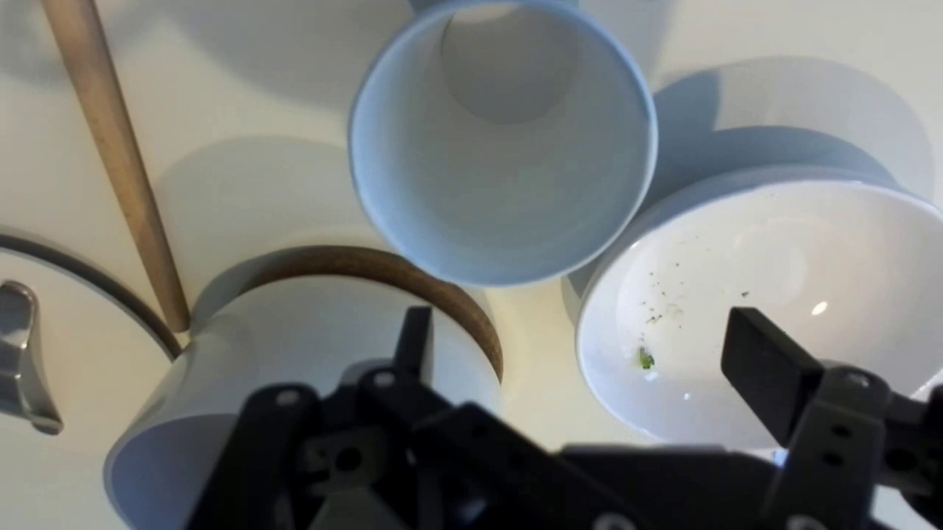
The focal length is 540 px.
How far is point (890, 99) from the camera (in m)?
0.25
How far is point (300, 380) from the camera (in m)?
0.23
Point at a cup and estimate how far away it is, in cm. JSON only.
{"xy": [502, 131], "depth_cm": 27.0}
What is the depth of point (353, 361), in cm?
24.9
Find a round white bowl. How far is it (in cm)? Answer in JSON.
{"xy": [800, 241], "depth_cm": 28.7}
